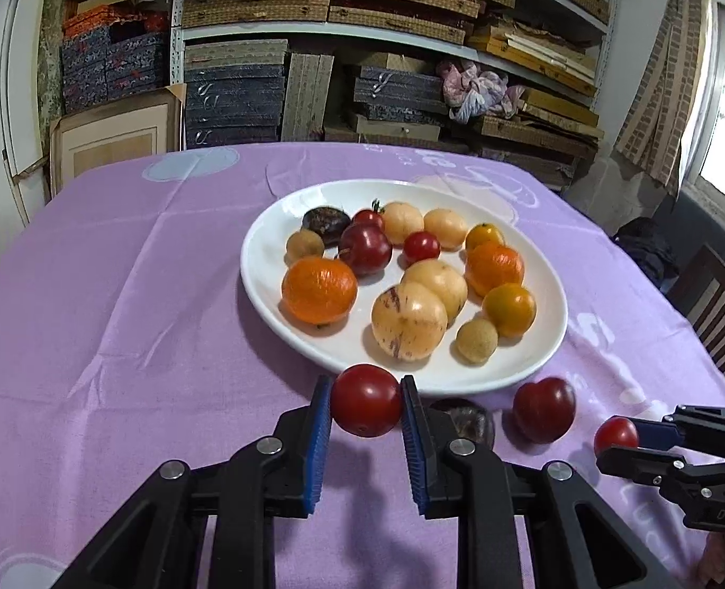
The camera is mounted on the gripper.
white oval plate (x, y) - (x=270, y=281)
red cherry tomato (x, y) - (x=366, y=401)
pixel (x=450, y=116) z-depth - 111.9 cm
